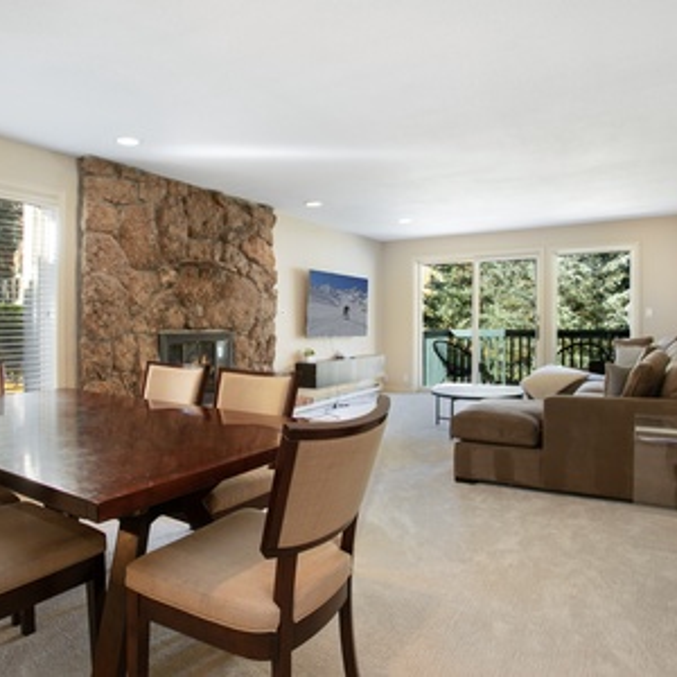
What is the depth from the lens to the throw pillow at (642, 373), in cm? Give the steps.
Edges: (656, 349), (639, 397)
Real size across the line of sight ~ 30.2 cm
Size in the image = sqrt((656 - 639)**2 + (397 - 349)**2) = 51 px
Focal length ~ 550 px
Depth = focal length * real size / size in the image = 550 * 30.2 / 51 = 325.7 cm
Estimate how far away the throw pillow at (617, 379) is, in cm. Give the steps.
Edges: (614, 362), (614, 396)
Real size across the line of sight ~ 21.5 cm
Size in the image = 396 - 362 = 34 px
Depth = focal length * real size / size in the image = 550 * 21.5 / 34 = 347.8 cm
